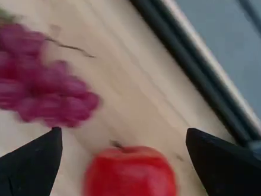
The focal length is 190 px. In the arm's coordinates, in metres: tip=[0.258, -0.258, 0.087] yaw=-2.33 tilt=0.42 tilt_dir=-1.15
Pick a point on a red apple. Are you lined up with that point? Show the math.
Red apple: at (130, 176)
Where the gripper would land: (105, 122)
Offset right in the picture ≈ 0.010 m
Offset up in the picture ≈ -0.035 m
Picture right, in the arm's axes = (cos(yaw), sin(yaw)) = (cos(-2.33), sin(-2.33)) = (-0.688, -0.725)
Picture up, in the arm's axes = (-sin(yaw), cos(yaw)) = (0.725, -0.688)
Move = offset right * picture right + offset up * picture up = 0.010 * (-0.688, -0.725) + (-0.035) * (0.725, -0.688) = (-0.032, 0.017) m
Goal = tip + move = (0.258, -0.258) + (-0.032, 0.017) = (0.226, -0.241) m
Length of the move = sqrt((-0.032)^2 + 0.017^2) = 0.036 m
Lined up (within 0.02 m)? 0.036 >= 0.02, so no
